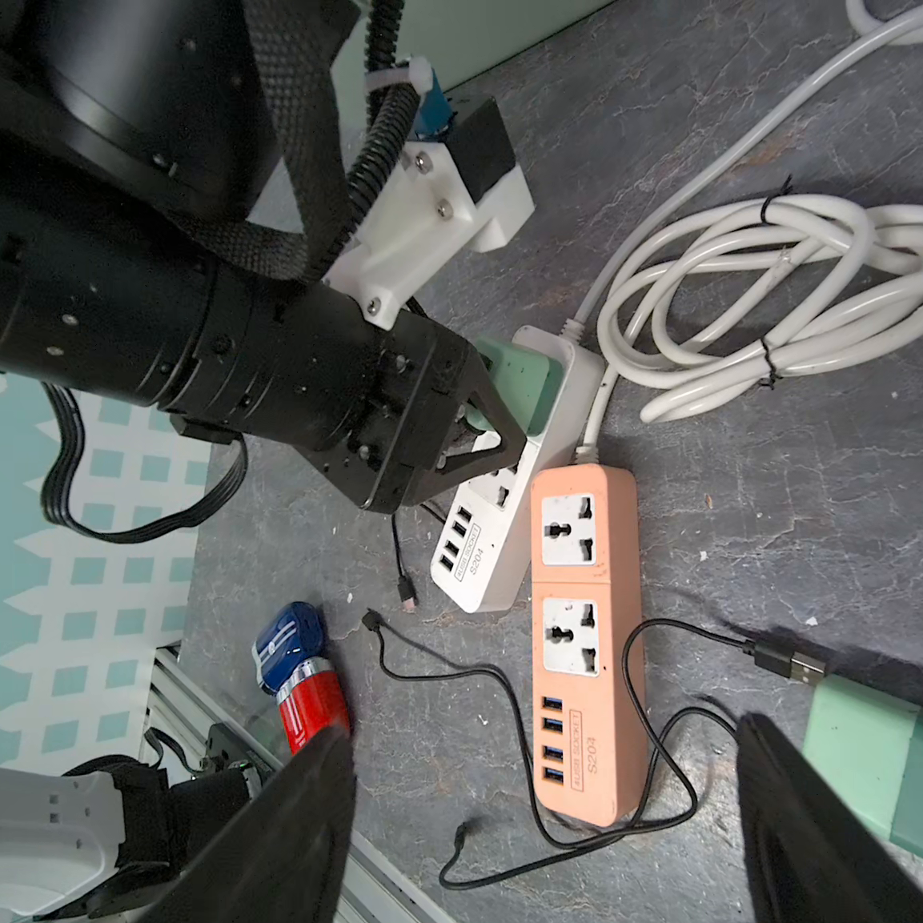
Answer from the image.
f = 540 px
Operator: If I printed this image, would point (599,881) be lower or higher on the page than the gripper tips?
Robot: lower
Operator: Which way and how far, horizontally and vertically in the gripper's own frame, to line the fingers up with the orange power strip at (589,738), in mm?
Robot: right by 23 mm / down by 136 mm
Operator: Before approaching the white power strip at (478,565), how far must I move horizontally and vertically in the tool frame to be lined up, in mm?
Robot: left by 37 mm / down by 101 mm
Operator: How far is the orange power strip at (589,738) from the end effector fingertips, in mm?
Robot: about 179 mm
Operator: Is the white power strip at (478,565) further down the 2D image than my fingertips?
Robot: no
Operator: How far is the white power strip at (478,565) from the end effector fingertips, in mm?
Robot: about 221 mm
